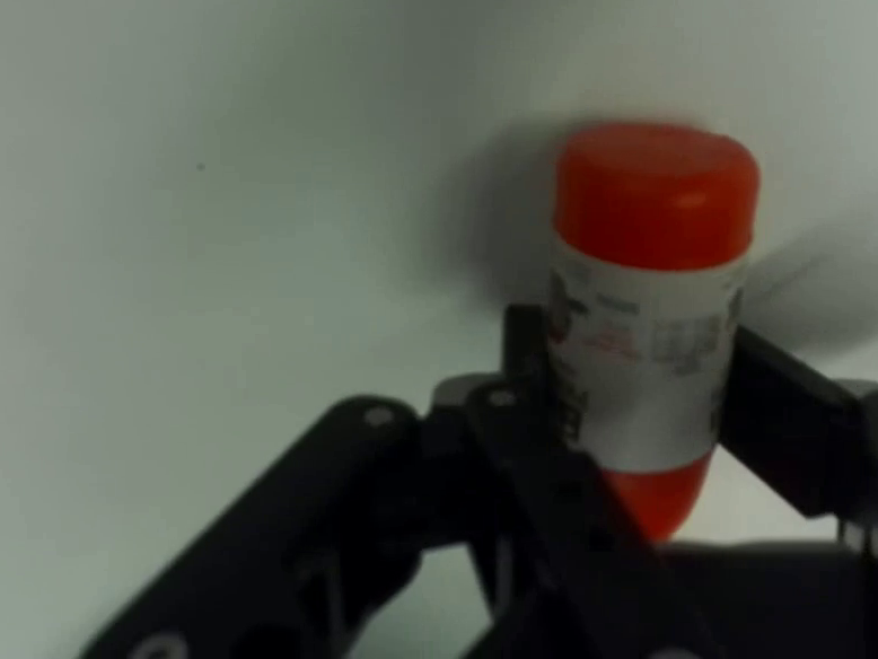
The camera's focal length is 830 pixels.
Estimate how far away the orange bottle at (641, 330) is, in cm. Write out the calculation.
True size ≈ 3.2 cm
Endpoints: (546, 318), (732, 342)
Size in pixels = √((732 - 546)² + (342 - 318)²) = 188 px
Depth = focal length × true size / size in pixels = 830 × 3.2 / 188 = 14.1 cm
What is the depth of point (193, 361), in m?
0.190
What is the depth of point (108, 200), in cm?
17.4
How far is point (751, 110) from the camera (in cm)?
14.7
